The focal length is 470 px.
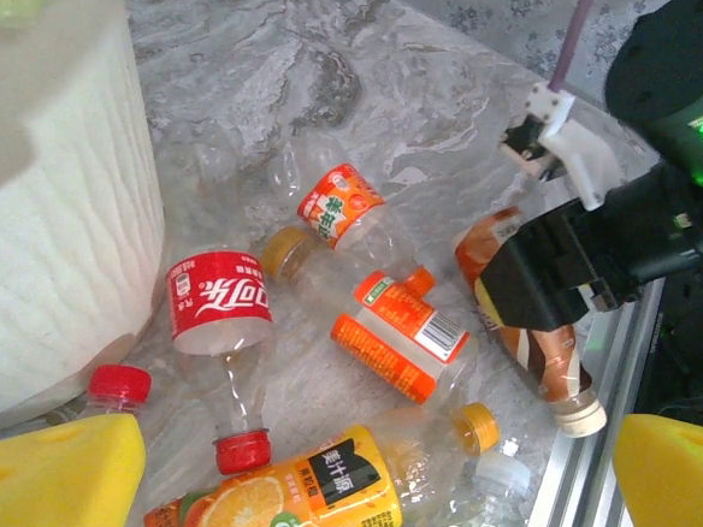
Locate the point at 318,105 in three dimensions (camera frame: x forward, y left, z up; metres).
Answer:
(0.453, 0.031, 0.151)

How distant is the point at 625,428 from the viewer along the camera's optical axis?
0.087m

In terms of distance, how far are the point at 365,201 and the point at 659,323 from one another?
28.3 centimetres

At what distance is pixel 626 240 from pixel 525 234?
0.052 metres

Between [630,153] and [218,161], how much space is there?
431mm

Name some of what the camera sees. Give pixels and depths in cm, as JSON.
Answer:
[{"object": "juice bottle", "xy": [282, 498], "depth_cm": 24.1}, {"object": "Coke bottle", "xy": [222, 301], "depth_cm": 28.2}, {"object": "orange-label bottle", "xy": [395, 337], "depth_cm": 29.3}]

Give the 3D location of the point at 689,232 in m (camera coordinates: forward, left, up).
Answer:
(0.222, -0.165, 0.015)

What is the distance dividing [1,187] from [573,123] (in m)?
0.285

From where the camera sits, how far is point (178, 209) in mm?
375

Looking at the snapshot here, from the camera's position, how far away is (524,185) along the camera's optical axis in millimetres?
451

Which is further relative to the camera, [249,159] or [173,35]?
[173,35]

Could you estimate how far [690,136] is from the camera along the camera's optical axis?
0.169 m

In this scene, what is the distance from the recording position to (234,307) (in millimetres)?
283

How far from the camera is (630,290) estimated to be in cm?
25.3

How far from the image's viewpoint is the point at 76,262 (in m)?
0.206

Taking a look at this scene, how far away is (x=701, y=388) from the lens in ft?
1.192

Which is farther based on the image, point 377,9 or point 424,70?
point 377,9
